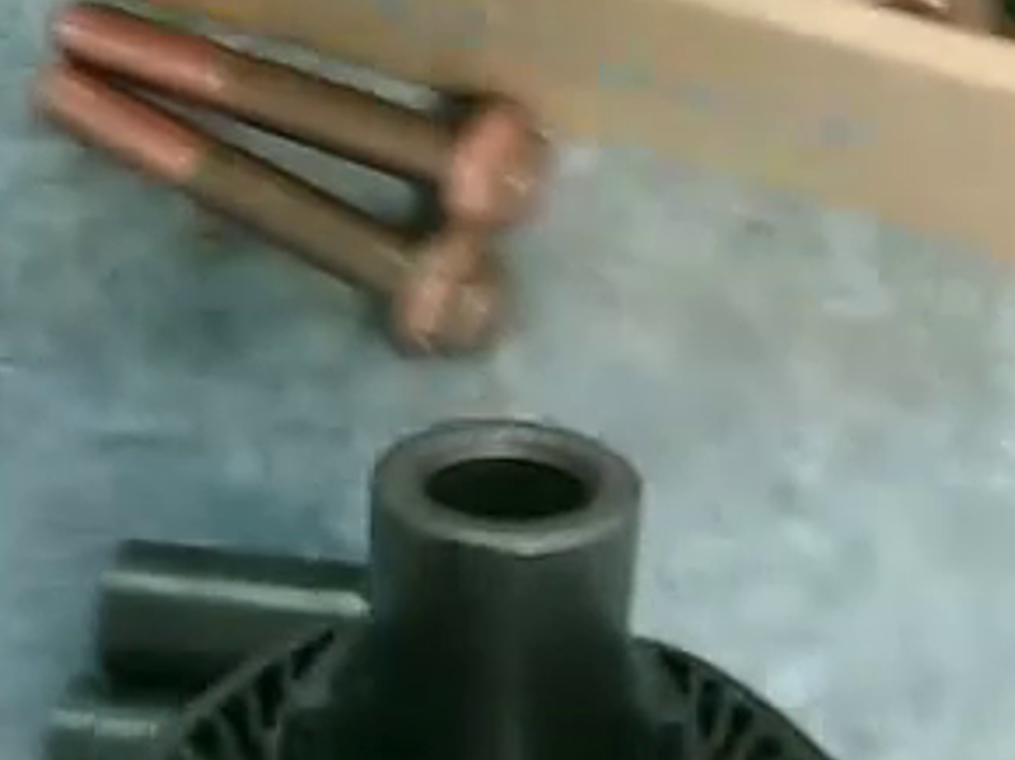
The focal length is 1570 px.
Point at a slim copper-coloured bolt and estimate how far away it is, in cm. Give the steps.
Position in the image: (484, 159)
Opposite edges: (120, 76), (546, 176)
Apparent span = √((546 - 120)² + (176 - 76)²) = 438 px
Physical span ≈ 6.4 cm
Depth = focal length · physical span / apparent span = 1570 · 6.4 / 438 = 22.9 cm
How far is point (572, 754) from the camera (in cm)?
11.2
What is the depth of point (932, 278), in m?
0.22
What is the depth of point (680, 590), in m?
0.21
